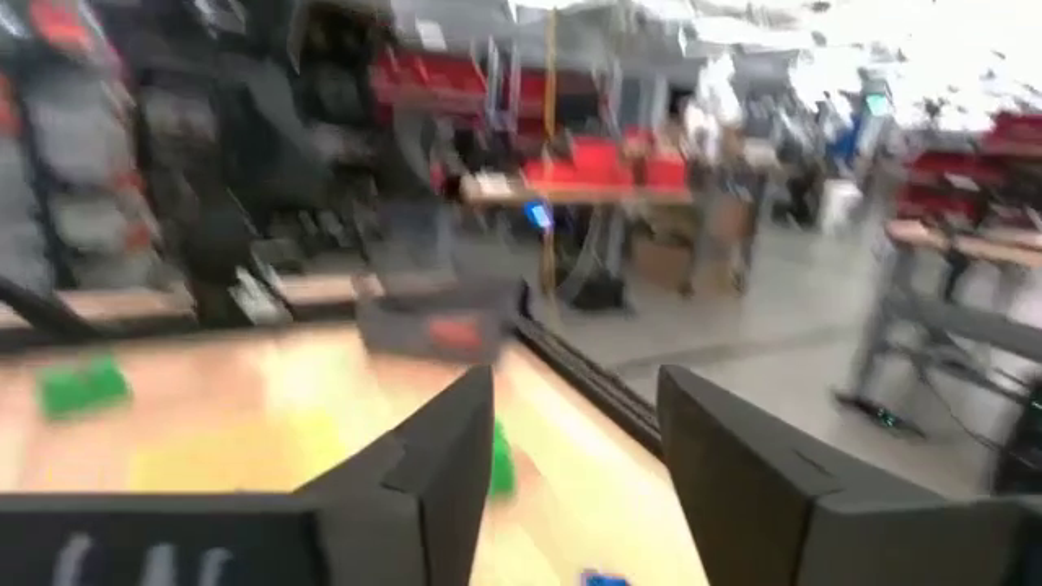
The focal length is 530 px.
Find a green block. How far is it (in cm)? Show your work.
Location: (82, 389)
Edge pixels: (77, 368), (87, 411)
Apparent span = √((87 - 77)² + (411 - 368)²) = 44 px
Actual span ≈ 4.1 cm
Depth = focal length · actual span / apparent span = 530 · 4.1 / 44 = 49.4 cm
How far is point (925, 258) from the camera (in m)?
2.310
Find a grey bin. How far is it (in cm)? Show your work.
Location: (396, 316)
Edge pixels: (357, 322), (512, 322)
Apparent span = 512 - 357 = 155 px
Actual span ≈ 18.8 cm
Depth = focal length · actual span / apparent span = 530 · 18.8 / 155 = 64.3 cm
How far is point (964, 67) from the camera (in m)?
3.980
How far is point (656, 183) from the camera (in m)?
3.053
